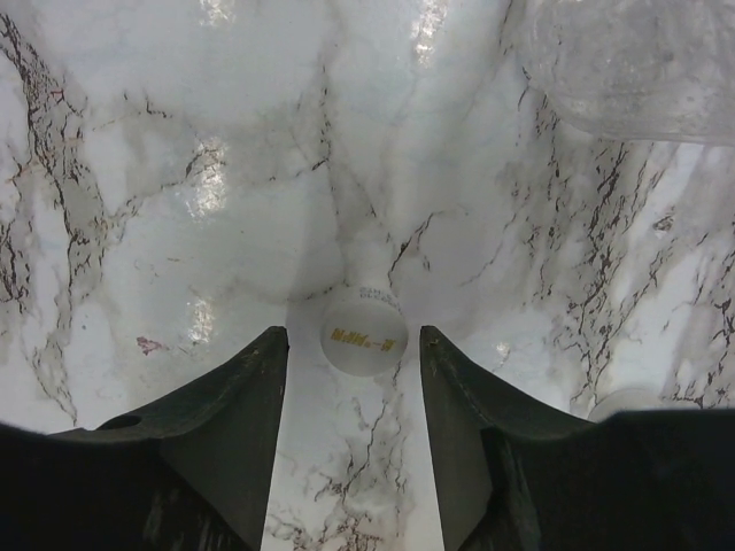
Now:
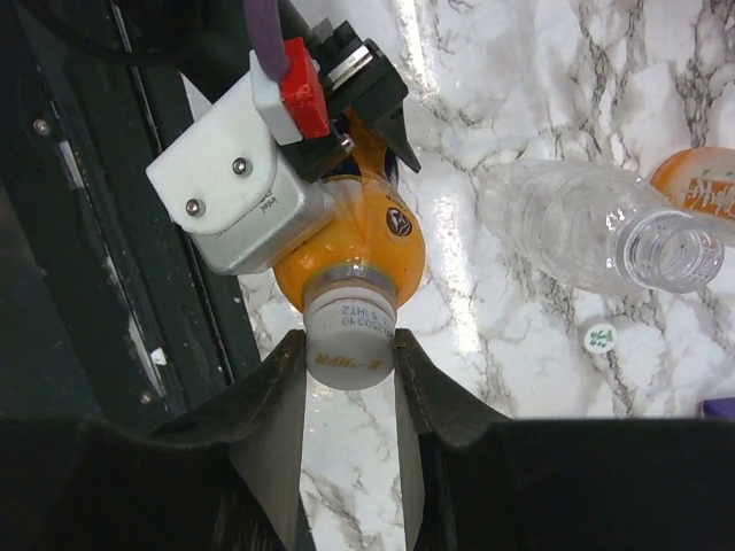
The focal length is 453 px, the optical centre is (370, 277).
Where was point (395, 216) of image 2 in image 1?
moved
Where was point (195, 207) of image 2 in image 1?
moved
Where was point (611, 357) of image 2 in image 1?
hidden
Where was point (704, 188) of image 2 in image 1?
out of view
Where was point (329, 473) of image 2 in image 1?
out of view
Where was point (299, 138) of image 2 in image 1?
moved
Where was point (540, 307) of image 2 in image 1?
[547, 327]
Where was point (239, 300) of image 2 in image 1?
out of view
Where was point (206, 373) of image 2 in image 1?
out of view
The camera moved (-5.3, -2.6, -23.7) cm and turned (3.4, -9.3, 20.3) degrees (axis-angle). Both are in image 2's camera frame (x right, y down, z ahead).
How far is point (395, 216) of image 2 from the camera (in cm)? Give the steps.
Match in image 1: it moved, so can't triangulate
Estimated depth ~ 17.4 cm
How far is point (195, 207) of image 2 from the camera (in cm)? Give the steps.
Match in image 1: it moved, so can't triangulate
Estimated depth ~ 13.7 cm
